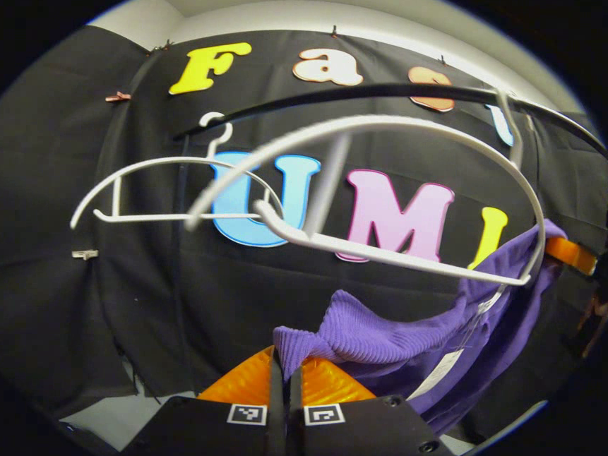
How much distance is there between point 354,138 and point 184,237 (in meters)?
0.61

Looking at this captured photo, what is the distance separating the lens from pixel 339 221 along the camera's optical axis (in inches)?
23.99

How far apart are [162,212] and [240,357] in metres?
0.62

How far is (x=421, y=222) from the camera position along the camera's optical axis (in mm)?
597

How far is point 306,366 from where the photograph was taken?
0.347ft

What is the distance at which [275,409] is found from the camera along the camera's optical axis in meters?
0.06

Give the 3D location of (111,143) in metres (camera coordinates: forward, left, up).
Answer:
(0.581, 0.731, 0.399)

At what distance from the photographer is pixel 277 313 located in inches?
24.46

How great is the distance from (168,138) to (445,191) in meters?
0.89

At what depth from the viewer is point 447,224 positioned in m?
0.59

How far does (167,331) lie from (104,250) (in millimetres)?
446

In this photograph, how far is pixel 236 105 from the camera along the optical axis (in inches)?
22.72

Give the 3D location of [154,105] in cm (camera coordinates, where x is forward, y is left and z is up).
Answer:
(58.1, 53.4, 53.5)

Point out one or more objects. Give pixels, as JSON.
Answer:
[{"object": "black rail", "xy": [399, 92]}, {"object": "purple sweater", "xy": [392, 337]}, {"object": "dangling paper tag", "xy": [441, 368]}]

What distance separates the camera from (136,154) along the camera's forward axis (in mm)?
606
